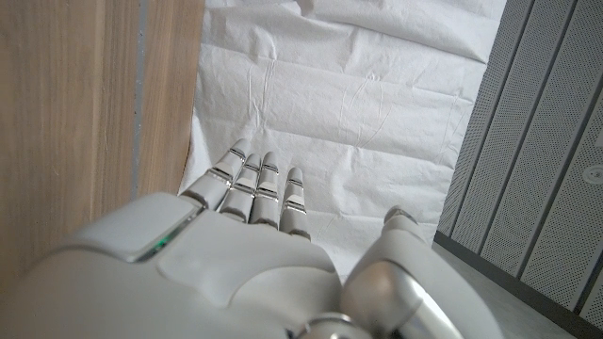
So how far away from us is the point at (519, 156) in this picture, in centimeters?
109.8
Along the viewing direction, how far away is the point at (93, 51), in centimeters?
22.3
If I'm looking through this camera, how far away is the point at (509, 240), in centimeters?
109.9
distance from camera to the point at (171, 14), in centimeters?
37.4
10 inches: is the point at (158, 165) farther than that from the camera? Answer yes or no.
yes
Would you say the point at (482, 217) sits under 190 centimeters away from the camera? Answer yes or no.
yes
